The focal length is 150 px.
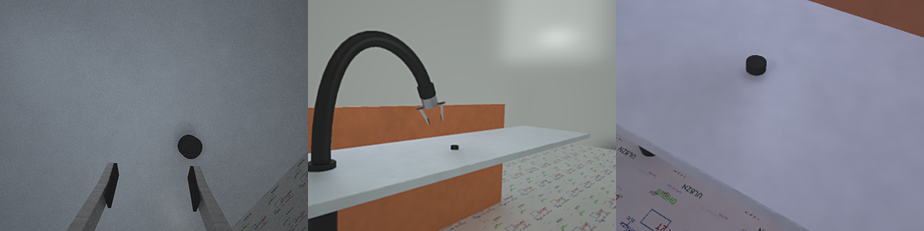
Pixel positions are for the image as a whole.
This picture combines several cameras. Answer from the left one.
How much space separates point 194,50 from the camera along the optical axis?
0.237 meters

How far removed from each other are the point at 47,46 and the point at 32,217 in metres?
0.239

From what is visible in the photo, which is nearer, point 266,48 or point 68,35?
point 68,35

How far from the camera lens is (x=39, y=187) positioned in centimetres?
21.5

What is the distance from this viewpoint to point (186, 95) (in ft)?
0.805

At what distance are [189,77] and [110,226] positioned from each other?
0.275m

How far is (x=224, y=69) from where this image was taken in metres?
0.254

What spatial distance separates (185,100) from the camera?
0.809ft

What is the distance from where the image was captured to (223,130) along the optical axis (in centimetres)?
27.3

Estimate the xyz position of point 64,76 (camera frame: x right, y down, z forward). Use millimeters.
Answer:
(-118, -52, 201)

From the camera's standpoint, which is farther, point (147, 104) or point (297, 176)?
point (297, 176)

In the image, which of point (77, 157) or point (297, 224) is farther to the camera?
point (297, 224)

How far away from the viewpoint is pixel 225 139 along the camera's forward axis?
27.7 centimetres

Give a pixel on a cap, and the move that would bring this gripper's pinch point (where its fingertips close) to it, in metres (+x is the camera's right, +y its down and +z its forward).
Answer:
(189, 146), offset (0.058, 0.006, 0.121)

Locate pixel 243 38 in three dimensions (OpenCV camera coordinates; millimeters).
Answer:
(149, -128, 253)

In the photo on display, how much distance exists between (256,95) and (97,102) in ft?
0.902

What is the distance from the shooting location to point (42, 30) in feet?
0.615

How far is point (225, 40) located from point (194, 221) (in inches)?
12.95
